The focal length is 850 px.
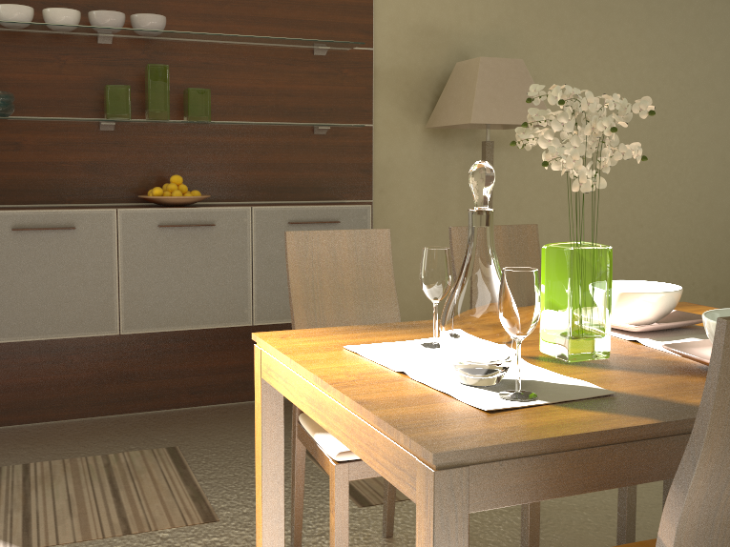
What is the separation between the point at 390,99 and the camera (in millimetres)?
4592

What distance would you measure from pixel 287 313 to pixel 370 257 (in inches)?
57.3

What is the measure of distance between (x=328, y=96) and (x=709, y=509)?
3.52 meters

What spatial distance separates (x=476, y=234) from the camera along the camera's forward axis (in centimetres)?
160

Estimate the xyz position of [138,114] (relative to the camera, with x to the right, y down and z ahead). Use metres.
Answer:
(-1.09, -0.77, 4.04)

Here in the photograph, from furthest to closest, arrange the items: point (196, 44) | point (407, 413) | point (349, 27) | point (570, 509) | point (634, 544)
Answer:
point (349, 27)
point (196, 44)
point (570, 509)
point (634, 544)
point (407, 413)

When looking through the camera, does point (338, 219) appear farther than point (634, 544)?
Yes

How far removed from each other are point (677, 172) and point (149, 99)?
3.37m

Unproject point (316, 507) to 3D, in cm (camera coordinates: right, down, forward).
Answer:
(-18, 84, 306)

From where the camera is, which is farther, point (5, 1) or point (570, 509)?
point (5, 1)

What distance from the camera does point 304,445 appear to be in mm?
2517

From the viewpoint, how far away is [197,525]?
290cm

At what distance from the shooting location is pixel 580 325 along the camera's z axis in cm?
184

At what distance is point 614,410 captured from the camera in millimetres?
1482

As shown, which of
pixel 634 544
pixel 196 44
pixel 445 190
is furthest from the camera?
pixel 445 190

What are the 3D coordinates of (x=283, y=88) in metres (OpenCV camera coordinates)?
(-0.42, -0.95, 4.31)

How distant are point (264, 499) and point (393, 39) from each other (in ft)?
10.0

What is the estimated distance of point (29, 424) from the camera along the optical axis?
401cm

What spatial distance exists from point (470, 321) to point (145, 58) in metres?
2.98

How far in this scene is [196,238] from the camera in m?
3.88

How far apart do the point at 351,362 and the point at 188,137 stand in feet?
8.57

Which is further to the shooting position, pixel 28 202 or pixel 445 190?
pixel 445 190

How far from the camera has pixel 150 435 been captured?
3872 millimetres
